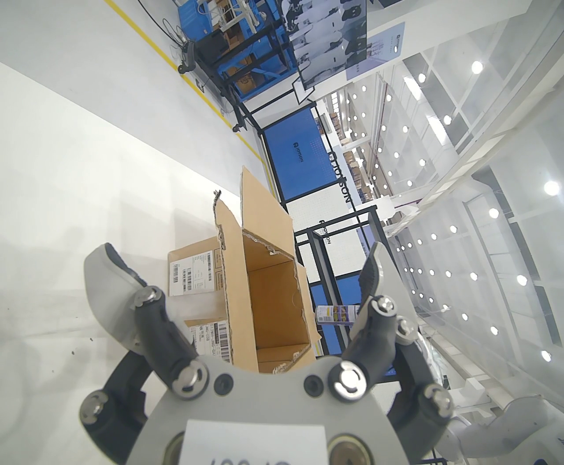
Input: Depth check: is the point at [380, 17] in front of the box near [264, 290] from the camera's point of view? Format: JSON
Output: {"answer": false}
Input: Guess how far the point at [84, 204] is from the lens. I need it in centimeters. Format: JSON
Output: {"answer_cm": 28.5}
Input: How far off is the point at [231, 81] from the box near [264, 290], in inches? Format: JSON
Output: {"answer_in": 115.8}
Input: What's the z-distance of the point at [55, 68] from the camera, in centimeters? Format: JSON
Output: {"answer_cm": 85.7}
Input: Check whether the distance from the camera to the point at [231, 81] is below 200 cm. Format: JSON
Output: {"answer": false}
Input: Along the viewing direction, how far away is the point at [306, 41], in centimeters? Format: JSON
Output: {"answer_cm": 210.5}
